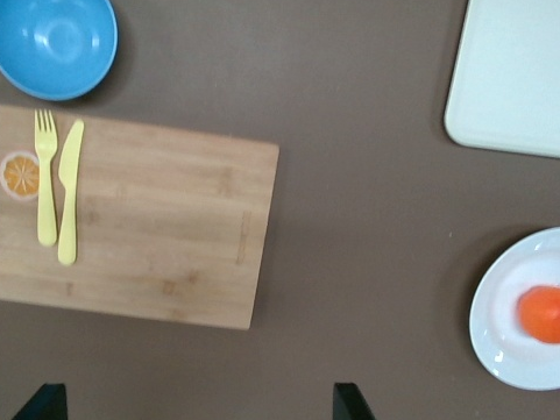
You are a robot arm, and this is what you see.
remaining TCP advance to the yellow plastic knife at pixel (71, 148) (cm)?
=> 36.9 cm
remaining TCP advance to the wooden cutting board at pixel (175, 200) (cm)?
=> 38.3 cm
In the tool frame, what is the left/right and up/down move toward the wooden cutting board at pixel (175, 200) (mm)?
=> 56 mm to the left and 55 mm up
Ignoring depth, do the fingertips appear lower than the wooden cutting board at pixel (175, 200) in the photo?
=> Yes
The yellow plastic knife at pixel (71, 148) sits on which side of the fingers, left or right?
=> Left
